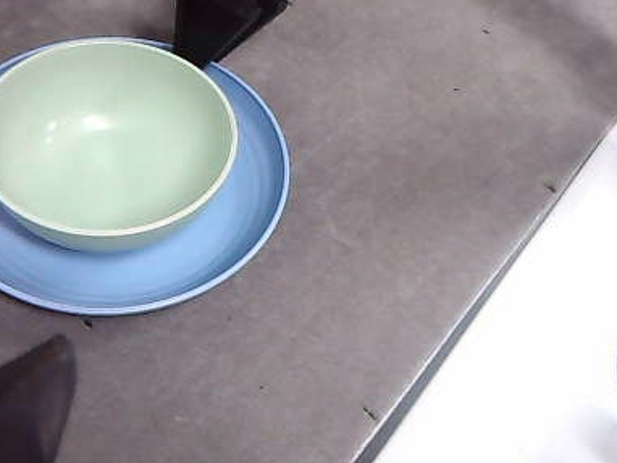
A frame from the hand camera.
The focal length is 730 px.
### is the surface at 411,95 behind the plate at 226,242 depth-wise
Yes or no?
yes

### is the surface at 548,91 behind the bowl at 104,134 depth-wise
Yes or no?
yes

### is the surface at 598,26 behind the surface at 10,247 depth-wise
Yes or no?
yes

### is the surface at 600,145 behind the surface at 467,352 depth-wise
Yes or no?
yes

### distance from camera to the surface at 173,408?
0.390 m

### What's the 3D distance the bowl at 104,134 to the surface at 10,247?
0.096 m

